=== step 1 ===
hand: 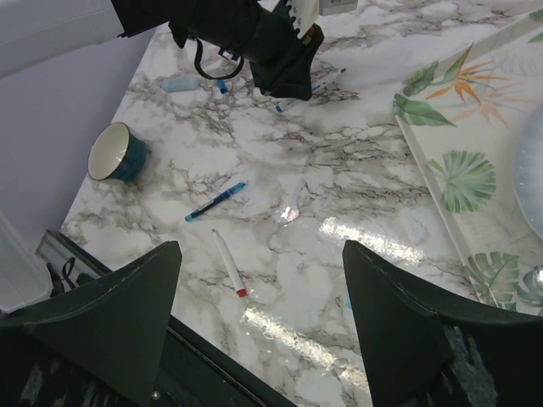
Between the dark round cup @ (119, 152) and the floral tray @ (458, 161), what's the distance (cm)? 51.8 cm
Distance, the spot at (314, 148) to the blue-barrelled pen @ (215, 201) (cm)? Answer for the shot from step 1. 16.8 cm
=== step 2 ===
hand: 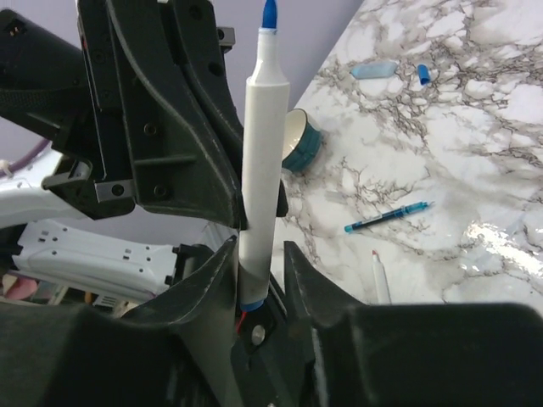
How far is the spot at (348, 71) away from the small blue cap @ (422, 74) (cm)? 18.7 cm
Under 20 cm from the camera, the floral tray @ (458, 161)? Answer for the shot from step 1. No
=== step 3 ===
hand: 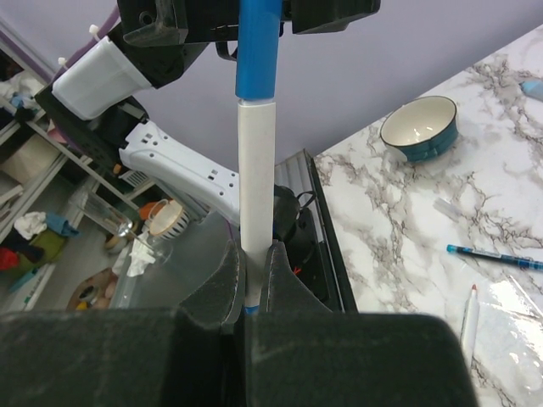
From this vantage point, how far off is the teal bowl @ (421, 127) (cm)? 54.0 cm
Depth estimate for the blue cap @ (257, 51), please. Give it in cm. 9.4 cm
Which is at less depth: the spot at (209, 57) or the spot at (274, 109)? The spot at (274, 109)
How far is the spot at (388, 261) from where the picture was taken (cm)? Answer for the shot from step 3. 46.1 cm
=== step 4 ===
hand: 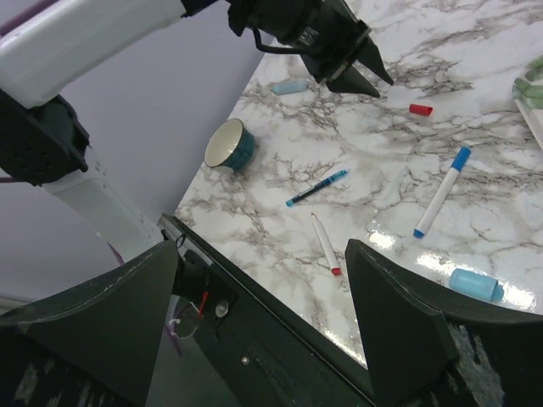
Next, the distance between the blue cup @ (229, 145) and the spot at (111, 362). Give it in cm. 60.3 cm
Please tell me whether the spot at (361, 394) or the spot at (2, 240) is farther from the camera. The spot at (2, 240)
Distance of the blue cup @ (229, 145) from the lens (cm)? 66.8 cm
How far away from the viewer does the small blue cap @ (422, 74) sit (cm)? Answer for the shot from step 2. 45.7 cm
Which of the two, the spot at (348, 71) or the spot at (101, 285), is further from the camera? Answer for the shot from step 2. The spot at (348, 71)
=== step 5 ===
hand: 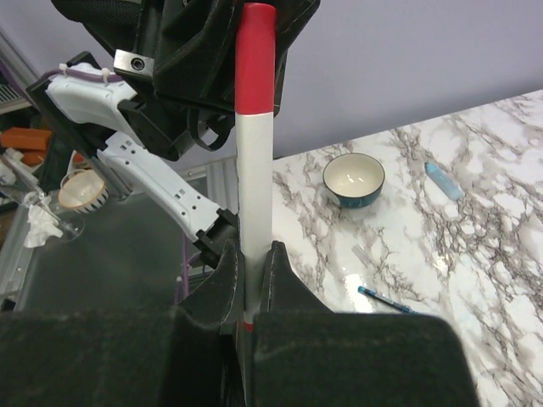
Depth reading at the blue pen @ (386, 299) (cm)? 54.2 cm
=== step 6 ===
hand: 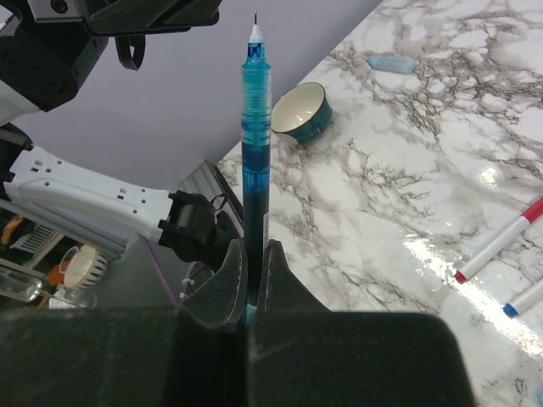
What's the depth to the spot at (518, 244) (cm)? 34.1 cm
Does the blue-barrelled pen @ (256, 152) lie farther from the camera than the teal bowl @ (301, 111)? No
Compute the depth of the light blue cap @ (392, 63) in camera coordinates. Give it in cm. 58.2 cm
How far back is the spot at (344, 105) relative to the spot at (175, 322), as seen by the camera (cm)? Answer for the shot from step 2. 52.0 cm
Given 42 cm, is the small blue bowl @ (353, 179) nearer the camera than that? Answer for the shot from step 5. No
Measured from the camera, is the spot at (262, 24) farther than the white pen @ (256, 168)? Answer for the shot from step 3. No
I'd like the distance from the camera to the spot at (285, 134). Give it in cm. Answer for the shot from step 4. 65.6 cm
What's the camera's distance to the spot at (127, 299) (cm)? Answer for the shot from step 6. 68.2 cm
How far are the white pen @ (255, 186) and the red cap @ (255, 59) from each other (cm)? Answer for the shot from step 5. 4.0 cm
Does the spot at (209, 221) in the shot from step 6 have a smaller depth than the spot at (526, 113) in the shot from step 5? Yes
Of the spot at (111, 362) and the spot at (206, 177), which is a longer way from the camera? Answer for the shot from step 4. The spot at (206, 177)
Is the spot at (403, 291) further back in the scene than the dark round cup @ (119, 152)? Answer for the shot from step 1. No
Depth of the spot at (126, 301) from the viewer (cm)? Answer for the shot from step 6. 68.2 cm
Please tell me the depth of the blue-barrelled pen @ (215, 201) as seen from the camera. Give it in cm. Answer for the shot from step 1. 50.4 cm
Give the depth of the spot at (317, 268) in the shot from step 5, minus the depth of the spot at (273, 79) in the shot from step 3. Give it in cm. 50.1 cm
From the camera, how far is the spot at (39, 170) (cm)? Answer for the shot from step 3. 221.3 cm
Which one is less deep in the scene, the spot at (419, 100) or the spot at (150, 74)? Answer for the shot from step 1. The spot at (419, 100)
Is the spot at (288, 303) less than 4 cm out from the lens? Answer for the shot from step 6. No
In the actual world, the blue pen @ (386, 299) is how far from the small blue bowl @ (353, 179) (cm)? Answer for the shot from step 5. 23.9 cm
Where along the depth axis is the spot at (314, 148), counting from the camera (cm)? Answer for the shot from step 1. 45.4 cm
